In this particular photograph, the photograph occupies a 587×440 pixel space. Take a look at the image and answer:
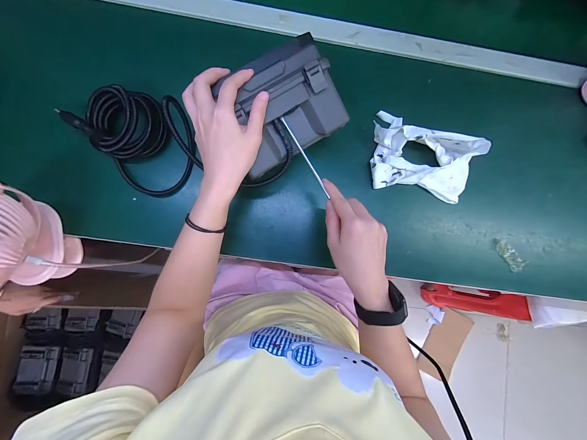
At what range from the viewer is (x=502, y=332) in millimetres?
1059

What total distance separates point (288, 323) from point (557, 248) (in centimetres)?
49.1

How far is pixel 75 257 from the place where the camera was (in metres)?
0.419

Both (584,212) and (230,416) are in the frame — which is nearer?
(230,416)

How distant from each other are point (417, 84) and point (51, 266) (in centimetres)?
67.1

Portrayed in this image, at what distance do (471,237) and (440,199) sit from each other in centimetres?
8.8

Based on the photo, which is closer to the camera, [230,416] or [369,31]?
[230,416]

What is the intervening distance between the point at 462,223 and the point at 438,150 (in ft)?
0.450

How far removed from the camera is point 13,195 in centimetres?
32.8

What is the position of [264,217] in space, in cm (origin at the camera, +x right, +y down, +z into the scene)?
(-5.0, -0.5, 41.9)

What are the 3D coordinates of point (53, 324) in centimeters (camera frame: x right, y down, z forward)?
(-81.1, 35.3, 83.5)

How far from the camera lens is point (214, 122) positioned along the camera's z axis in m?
0.279

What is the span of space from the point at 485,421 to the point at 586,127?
4.330ft

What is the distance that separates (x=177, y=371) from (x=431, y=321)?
112.6 centimetres

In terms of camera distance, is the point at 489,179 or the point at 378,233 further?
the point at 489,179

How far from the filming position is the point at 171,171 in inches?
16.10

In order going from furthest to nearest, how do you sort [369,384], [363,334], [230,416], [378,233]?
[363,334], [378,233], [369,384], [230,416]

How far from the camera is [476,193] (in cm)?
43.8

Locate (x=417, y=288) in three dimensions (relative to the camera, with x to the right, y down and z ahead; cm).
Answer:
(55.8, 31.0, 110.8)

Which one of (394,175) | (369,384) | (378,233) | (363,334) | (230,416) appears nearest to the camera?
(230,416)

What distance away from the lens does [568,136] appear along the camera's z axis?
18.32 inches

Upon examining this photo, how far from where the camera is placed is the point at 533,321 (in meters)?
0.672

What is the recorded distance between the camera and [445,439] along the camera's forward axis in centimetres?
29.6
